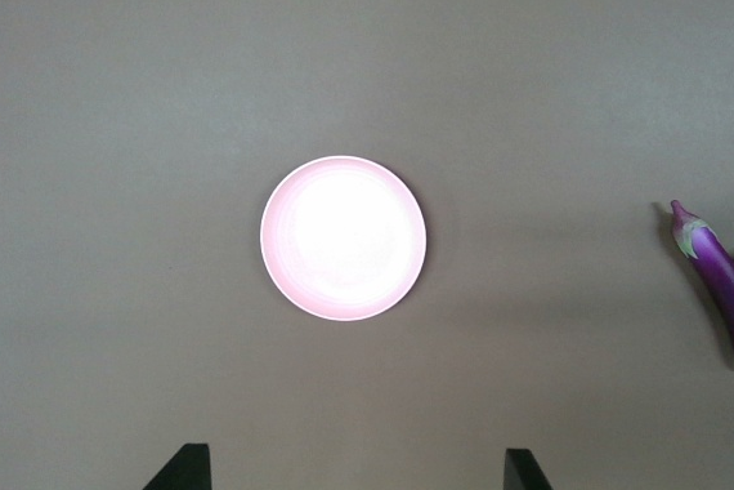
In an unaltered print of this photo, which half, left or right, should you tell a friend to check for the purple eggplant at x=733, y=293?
Right.

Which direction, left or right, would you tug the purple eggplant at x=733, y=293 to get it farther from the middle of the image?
Right.

